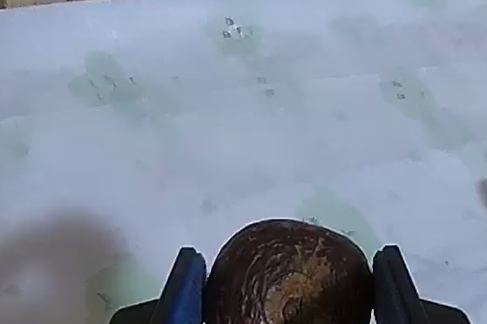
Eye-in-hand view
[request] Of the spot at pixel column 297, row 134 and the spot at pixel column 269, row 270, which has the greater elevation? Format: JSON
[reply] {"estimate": "spot at pixel column 269, row 270"}
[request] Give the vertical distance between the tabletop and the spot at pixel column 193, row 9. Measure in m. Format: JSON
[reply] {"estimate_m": 0.015}
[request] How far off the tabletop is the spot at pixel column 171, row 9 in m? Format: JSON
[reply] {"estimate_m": 0.017}
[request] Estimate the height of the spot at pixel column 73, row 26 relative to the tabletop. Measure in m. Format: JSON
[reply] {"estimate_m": 0.015}
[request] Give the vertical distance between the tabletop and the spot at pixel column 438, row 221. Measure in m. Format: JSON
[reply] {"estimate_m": 0.000}
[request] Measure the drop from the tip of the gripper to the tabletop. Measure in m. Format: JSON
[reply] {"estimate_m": 0.125}
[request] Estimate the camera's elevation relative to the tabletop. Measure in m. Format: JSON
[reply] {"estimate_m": 0.235}
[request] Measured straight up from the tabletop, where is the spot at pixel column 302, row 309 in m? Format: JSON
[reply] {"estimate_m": 0.132}
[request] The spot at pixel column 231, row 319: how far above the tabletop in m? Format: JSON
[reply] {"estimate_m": 0.129}
